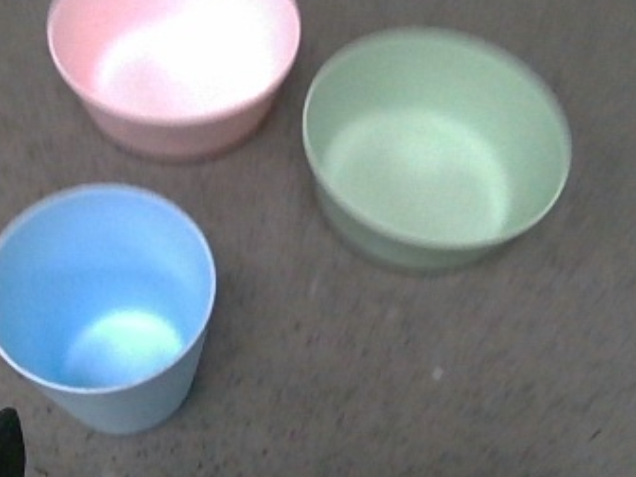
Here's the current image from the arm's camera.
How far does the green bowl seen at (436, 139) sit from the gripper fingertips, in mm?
roughly 304 millimeters
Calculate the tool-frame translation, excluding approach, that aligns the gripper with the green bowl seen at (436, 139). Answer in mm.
The gripper should go 81 millimeters right and 68 millimeters down.
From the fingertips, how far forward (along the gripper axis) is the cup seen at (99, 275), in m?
Something like 0.180 meters.
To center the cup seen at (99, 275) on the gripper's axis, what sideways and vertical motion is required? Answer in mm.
The sideways and vertical offset from the gripper's axis to the cup seen at (99, 275) is 71 millimeters left and 85 millimeters down.
